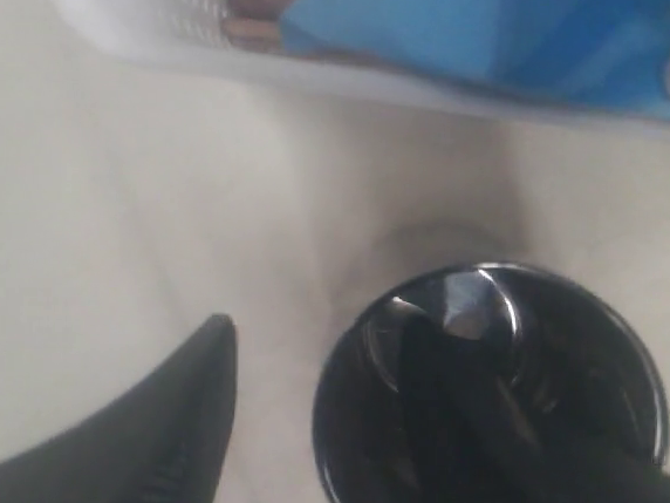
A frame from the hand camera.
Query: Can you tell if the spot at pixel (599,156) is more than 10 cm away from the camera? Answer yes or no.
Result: yes
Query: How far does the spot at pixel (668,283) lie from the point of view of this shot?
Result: 20.6 cm
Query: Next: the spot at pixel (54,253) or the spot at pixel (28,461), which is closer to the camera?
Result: the spot at pixel (28,461)
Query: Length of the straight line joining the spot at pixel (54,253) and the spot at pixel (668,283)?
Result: 22.1 cm
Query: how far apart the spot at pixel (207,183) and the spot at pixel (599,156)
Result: 13.8 cm
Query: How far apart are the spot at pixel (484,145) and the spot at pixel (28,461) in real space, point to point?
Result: 17.2 cm
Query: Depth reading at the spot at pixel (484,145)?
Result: 20.2 cm
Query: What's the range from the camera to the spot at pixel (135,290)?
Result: 21.6 cm
